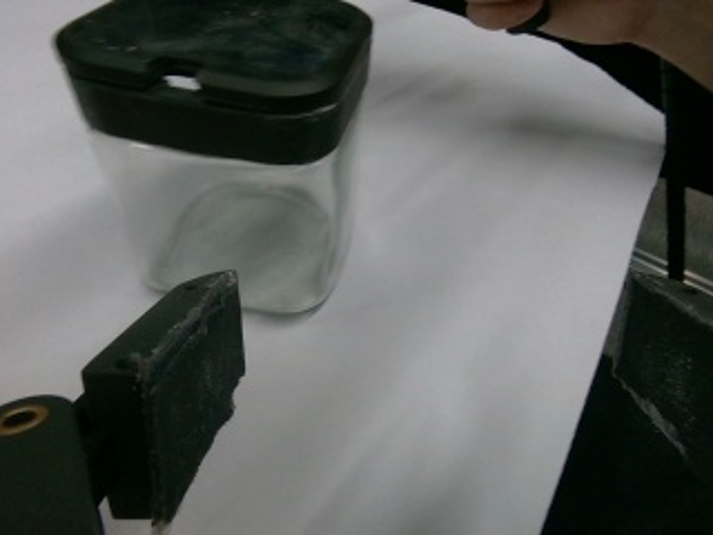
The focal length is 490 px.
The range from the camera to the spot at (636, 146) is 11.4 in.
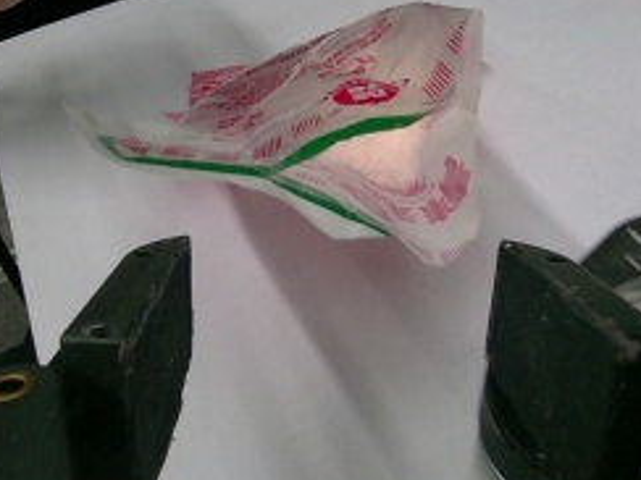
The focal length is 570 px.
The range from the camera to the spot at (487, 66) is 12.6 in.
